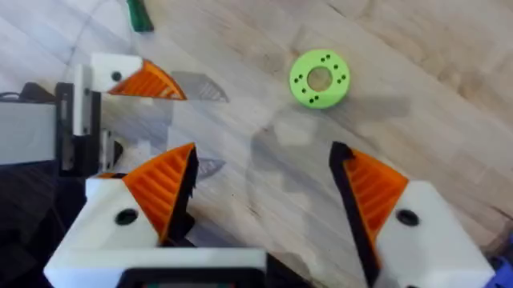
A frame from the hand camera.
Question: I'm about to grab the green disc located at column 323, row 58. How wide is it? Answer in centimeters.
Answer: 8.7 centimeters

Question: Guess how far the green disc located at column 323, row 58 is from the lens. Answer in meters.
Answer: 0.432 meters

